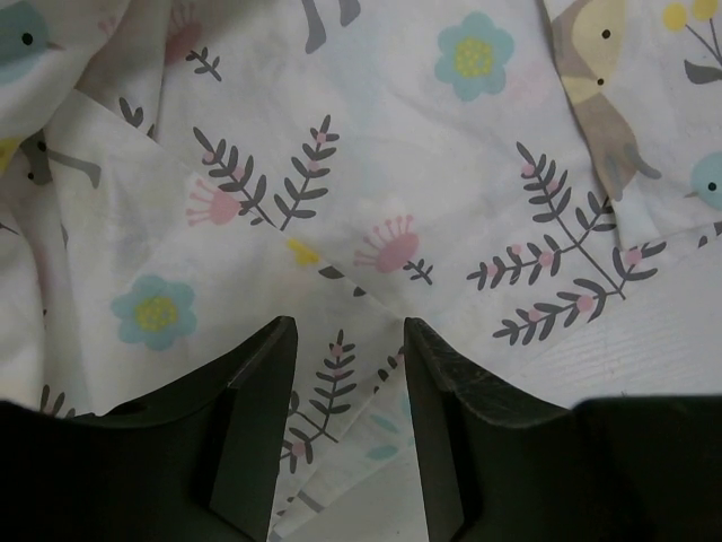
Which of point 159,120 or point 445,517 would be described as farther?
point 159,120

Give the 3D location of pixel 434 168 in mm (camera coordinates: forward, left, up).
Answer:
(151, -24, 37)

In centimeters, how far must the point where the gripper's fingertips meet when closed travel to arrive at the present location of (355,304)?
1.1

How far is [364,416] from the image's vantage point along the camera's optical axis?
166 millimetres

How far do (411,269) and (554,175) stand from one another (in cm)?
5.9

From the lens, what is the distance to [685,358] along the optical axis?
0.16 m

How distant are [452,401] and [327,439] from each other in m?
0.10

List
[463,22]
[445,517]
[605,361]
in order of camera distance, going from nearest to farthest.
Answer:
[445,517]
[463,22]
[605,361]

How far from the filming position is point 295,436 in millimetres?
167

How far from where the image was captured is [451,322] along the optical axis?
16.0 cm

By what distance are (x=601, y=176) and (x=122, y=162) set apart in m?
0.16

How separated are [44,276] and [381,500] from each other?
5.92 inches

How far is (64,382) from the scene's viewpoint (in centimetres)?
16.2

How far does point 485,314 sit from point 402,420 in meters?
0.05

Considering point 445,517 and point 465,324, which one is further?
point 465,324

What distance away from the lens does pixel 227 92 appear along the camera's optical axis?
146mm

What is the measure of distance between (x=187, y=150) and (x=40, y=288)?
0.224ft

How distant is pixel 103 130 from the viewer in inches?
5.57

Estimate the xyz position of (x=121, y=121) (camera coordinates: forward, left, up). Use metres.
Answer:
(0.142, 0.079, 0.051)

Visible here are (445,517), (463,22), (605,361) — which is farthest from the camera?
(605,361)

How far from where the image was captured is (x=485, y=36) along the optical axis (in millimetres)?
144

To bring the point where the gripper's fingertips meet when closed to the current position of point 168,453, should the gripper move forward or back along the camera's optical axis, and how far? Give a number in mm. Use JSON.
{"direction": "back", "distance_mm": 95}

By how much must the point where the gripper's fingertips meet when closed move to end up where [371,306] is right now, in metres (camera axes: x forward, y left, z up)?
(0.009, -0.009, 0.006)

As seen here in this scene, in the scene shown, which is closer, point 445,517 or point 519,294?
point 445,517

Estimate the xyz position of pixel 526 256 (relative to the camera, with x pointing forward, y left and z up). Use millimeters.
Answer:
(156, -57, 7)

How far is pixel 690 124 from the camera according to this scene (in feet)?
0.49

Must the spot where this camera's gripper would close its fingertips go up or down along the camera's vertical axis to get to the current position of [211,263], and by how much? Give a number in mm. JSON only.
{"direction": "up", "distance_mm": 21}
